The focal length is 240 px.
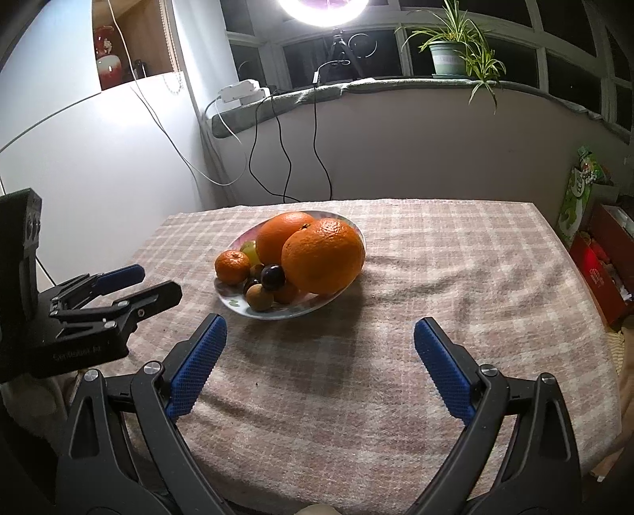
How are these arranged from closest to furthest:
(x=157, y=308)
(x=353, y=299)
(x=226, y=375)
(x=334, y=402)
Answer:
(x=157, y=308) < (x=334, y=402) < (x=226, y=375) < (x=353, y=299)

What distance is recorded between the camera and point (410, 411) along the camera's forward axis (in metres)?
0.141

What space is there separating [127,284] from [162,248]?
0.914ft

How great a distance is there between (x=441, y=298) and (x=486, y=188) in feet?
1.806

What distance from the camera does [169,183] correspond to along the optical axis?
0.569m

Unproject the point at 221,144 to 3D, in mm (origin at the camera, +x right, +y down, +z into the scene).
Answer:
(-309, -337, 679)

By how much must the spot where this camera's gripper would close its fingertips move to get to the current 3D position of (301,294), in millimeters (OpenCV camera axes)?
(-18, 8, 114)

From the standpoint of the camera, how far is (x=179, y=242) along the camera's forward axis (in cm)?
42.2

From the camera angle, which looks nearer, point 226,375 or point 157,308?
point 157,308

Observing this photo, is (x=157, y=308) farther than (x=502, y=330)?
No

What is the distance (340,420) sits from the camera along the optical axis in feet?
0.486

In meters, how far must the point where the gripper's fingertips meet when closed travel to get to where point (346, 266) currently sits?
0.068

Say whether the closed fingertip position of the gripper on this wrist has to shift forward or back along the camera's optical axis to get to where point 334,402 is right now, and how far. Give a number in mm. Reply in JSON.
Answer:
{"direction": "forward", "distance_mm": 32}

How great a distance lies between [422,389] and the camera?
0.152 m

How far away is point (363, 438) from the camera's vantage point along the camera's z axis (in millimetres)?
133

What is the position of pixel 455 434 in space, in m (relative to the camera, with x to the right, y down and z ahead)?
(0.097, 0.131, 0.115)

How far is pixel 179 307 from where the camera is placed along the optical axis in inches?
11.00

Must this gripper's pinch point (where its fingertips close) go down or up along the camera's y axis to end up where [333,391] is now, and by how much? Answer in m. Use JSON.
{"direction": "down", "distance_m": 0.075}

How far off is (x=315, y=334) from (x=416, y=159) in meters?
0.551

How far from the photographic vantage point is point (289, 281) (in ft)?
0.691

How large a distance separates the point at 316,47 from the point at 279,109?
88.8cm

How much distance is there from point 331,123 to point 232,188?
1.317 ft

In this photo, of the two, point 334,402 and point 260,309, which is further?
point 260,309

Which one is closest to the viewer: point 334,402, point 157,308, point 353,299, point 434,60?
point 157,308

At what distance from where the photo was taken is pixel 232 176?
0.750 metres

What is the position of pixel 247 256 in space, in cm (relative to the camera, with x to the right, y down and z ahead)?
(-8.4, 0.7, 27.9)

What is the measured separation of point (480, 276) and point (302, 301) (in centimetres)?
19.4
